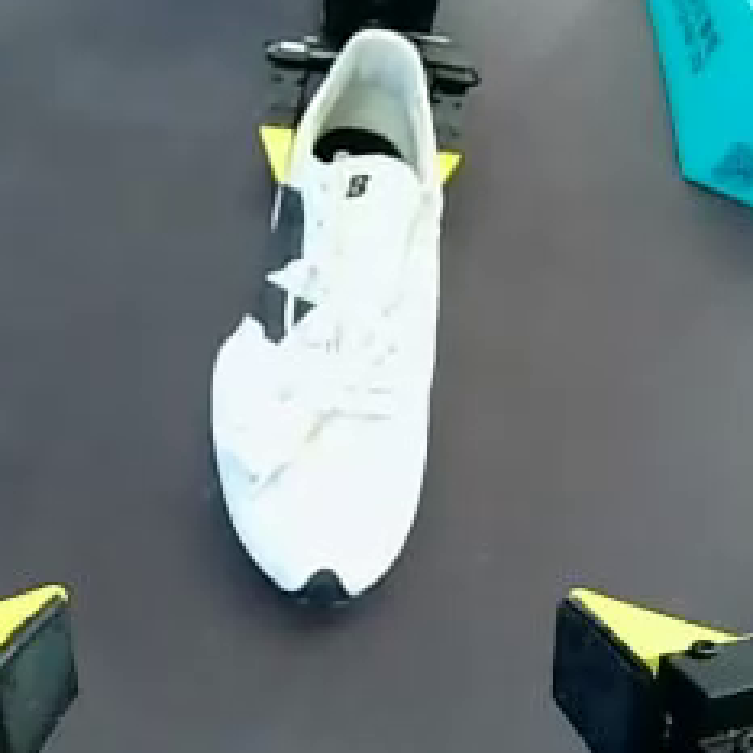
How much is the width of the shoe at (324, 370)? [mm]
84 millimeters
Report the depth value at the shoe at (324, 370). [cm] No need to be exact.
30 centimeters
